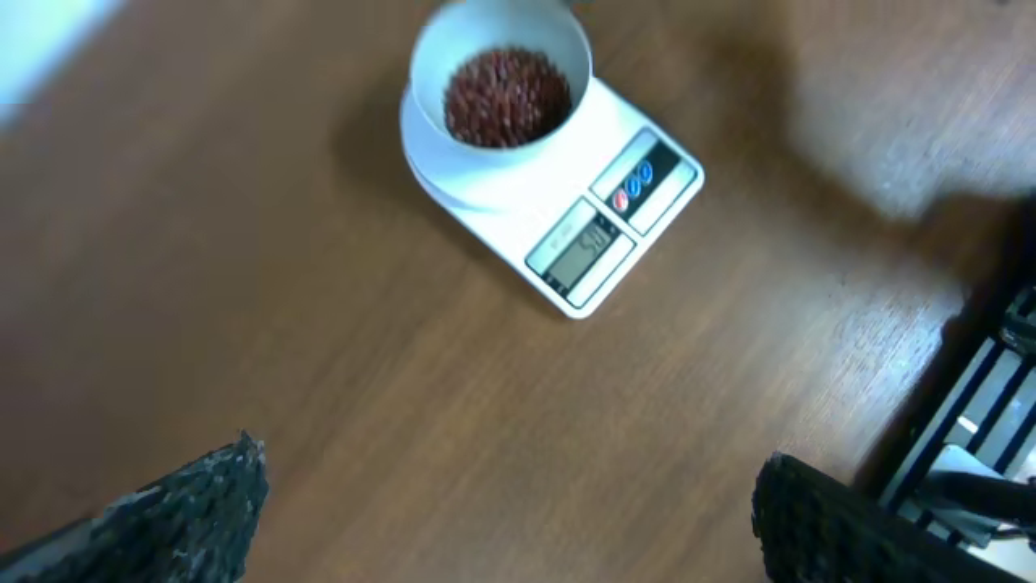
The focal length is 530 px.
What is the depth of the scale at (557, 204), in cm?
41.4
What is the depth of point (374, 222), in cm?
42.2
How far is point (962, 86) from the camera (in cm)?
41.6
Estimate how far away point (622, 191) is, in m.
0.395
